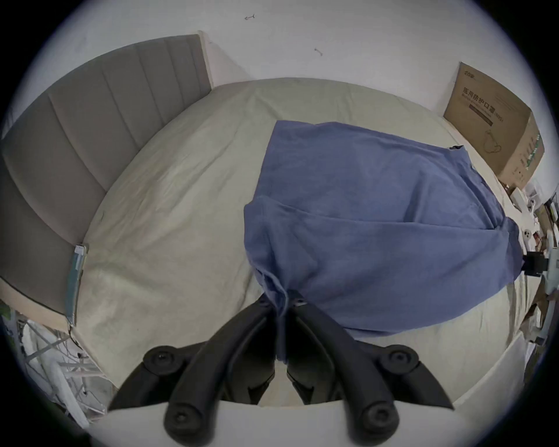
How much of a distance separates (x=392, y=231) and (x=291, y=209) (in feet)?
0.391

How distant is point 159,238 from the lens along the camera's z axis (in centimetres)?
18.1

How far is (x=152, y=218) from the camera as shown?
0.653 feet

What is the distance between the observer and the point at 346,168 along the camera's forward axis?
0.727ft

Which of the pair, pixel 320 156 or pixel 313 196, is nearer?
pixel 313 196

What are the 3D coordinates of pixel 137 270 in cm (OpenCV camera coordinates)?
(-18.5, 6.0, 15.7)

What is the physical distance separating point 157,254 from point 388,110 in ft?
2.388

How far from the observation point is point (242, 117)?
346 millimetres

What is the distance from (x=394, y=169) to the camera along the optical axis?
0.221 meters

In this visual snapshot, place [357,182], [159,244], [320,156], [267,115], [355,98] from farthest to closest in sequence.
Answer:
1. [355,98]
2. [267,115]
3. [320,156]
4. [357,182]
5. [159,244]

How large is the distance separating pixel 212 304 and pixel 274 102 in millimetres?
503

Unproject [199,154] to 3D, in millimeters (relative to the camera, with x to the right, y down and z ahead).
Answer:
(-152, -132, 271)

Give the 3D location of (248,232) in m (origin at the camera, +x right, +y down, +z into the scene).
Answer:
(-0.033, 0.008, 0.171)

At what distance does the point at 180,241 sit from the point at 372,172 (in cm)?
28.1

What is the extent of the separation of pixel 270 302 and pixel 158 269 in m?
0.155

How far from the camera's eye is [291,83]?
1.826ft

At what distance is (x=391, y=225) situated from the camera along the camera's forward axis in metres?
0.165

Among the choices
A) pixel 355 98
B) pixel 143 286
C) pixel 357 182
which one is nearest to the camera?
pixel 143 286

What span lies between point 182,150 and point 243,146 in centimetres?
14.2

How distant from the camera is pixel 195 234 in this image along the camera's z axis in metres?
0.181

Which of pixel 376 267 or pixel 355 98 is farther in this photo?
pixel 355 98

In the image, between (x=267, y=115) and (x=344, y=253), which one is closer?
(x=344, y=253)

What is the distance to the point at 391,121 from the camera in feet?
1.132
